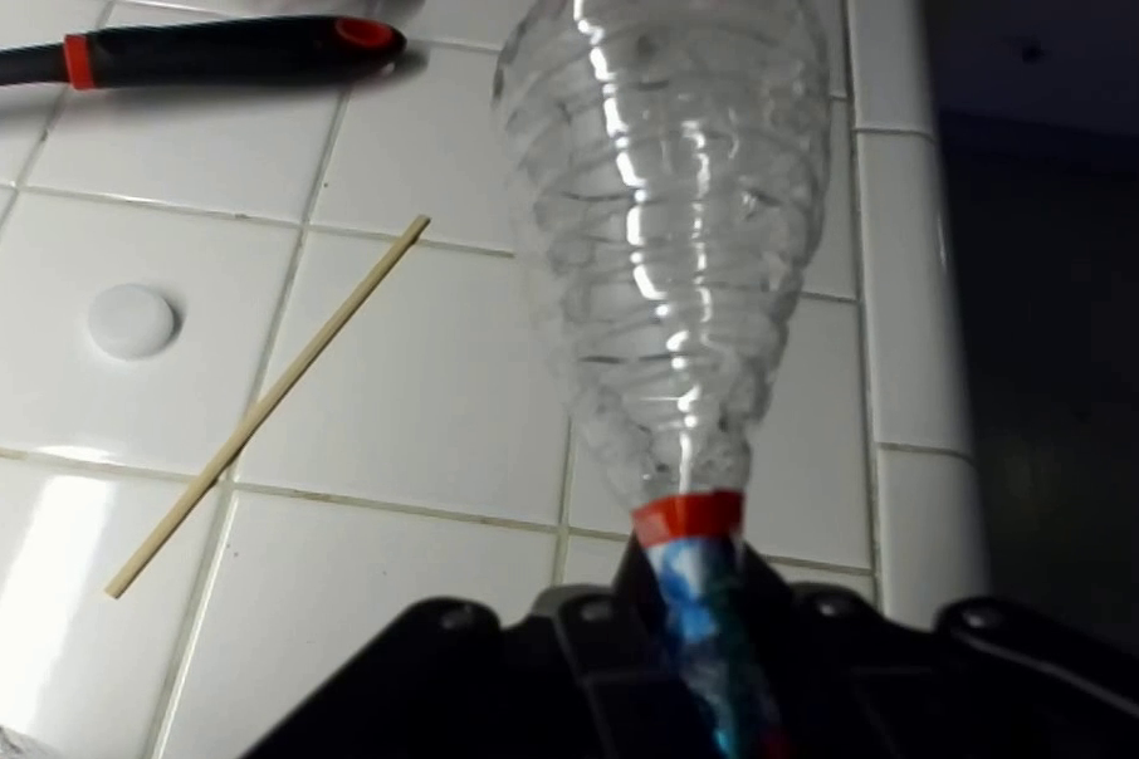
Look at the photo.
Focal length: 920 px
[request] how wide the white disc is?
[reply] Looks like 3.2 cm.
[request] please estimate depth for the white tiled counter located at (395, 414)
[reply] The depth is 33.0 cm.
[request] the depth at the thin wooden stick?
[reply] Around 32.9 cm.
